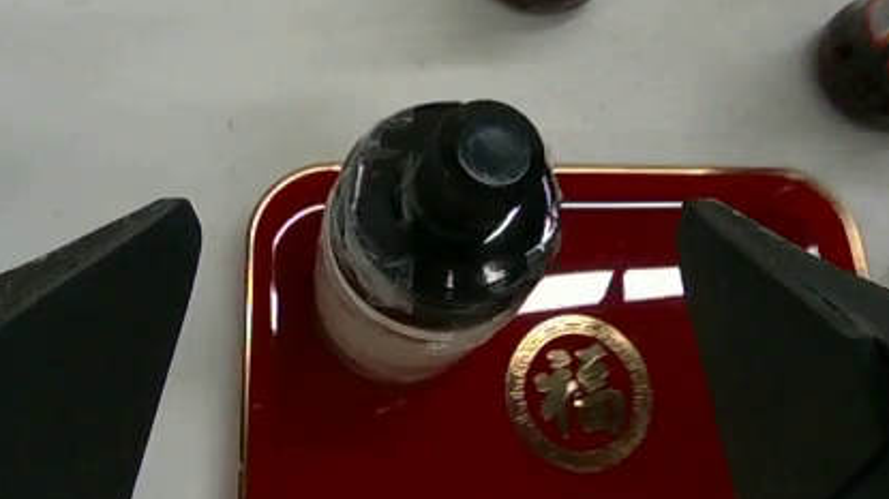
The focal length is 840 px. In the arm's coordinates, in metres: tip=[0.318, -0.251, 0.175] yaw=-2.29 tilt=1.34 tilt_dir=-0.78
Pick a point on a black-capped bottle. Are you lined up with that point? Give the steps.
Black-capped bottle: at (440, 234)
Spot straight below the gripper: (386, 303)
Gap right in the image ≈ 0.010 m
Gap up in the image ≈ 0.013 m
Image right, in the arm's axes = (cos(yaw), sin(yaw)) = (cos(-2.29), sin(-2.29)) = (-0.659, -0.752)
Image up, in the arm's axes = (-sin(yaw), cos(yaw)) = (0.752, -0.659)
Move = gap right · image right + gap up · image up = 0.010 · (-0.659, -0.752) + 0.013 · (0.752, -0.659) = (0.003, -0.016) m
New position = tip + move = (0.318, -0.251) + (0.003, -0.016) = (0.321, -0.267) m
Distance to move = √(0.003² + (-0.016)²) = 0.016 m
Lined up (within 0.02 m)? 0.016 < 0.02, so yes
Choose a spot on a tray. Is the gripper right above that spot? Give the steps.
Tray: at (540, 489)
Spot straight below the gripper: (386, 303)
Gap right in the image ≈ 0.070 m
Gap up in the image ≈ -0.037 m
Image right, in the arm's axes = (cos(yaw), sin(yaw)) = (cos(-2.29), sin(-2.29)) = (-0.659, -0.752)
Image up, in the arm's axes = (-sin(yaw), cos(yaw)) = (0.752, -0.659)
Move = gap right · image right + gap up · image up = 0.070 · (-0.659, -0.752) + (-0.037) · (0.752, -0.659) = (-0.074, -0.028) m
New position = tip + move = (0.318, -0.251) + (-0.074, -0.028) = (0.244, -0.279) m
Distance to move = √((-0.074)² + (-0.028)²) = 0.079 m
Lined up (within 0.02 m)? 0.079 ≥ 0.02, so no
